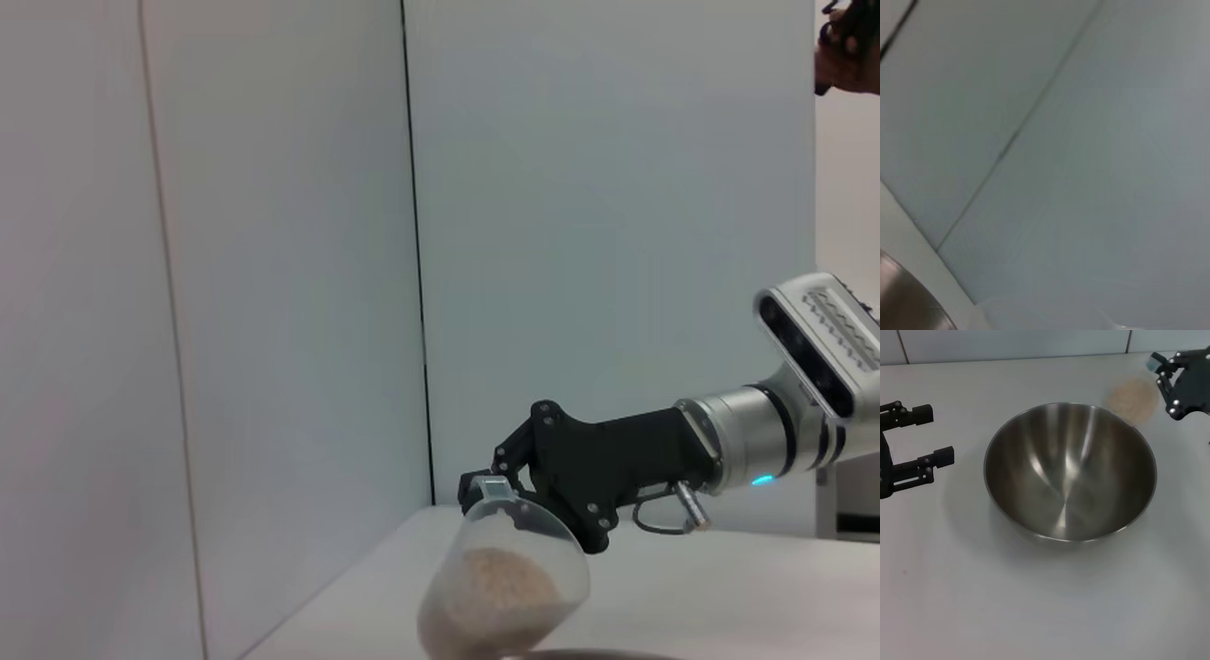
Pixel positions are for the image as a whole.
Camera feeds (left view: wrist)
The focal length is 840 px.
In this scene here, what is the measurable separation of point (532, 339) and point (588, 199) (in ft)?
0.518

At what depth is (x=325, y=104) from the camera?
2.445 feet

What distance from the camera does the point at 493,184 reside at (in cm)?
88.0

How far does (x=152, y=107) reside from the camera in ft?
1.802

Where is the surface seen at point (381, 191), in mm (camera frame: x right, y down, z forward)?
(-50, -145, 844)

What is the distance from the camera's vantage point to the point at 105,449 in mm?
511

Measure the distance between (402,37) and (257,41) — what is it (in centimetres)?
27.3

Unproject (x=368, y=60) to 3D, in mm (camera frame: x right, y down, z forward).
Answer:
(-60, -268, 822)

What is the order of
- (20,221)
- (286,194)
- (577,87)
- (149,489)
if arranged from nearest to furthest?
(20,221), (149,489), (286,194), (577,87)

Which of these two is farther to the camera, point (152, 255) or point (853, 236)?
point (853, 236)

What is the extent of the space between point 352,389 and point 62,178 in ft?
1.200

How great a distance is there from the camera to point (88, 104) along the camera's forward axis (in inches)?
19.65

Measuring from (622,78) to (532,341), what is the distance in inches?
10.92

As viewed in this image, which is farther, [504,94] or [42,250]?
[504,94]

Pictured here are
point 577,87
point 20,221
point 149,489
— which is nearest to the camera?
point 20,221

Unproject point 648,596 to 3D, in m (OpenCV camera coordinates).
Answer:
(0.179, 0.217, 0.696)

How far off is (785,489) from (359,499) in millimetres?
410

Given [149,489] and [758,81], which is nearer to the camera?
[149,489]

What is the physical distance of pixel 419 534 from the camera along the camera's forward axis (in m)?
0.861

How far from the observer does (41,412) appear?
470 mm

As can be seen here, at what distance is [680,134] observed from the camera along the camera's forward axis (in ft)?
2.621

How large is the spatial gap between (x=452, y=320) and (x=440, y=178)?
0.511 feet

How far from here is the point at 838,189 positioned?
2334mm
